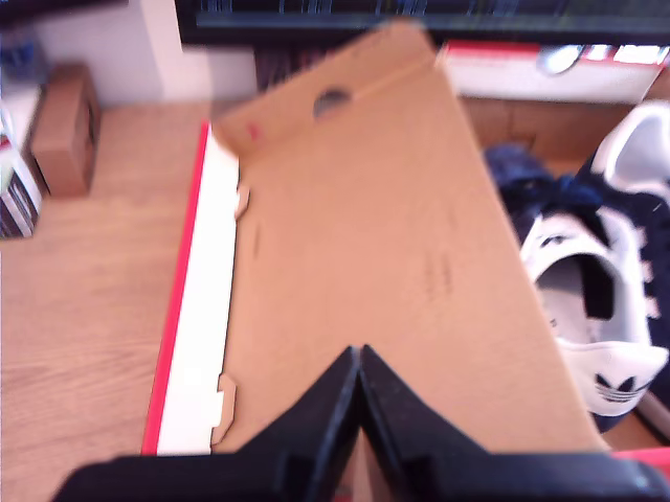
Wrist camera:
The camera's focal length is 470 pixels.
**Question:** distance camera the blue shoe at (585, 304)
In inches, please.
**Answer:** 13.0 in

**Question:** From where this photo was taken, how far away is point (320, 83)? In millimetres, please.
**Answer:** 413 mm

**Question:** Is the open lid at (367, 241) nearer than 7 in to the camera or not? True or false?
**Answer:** false

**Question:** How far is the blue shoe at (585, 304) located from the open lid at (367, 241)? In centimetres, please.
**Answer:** 15.9 cm

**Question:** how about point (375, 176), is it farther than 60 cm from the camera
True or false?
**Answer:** false

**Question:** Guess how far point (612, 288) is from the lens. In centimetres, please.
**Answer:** 30.7 cm

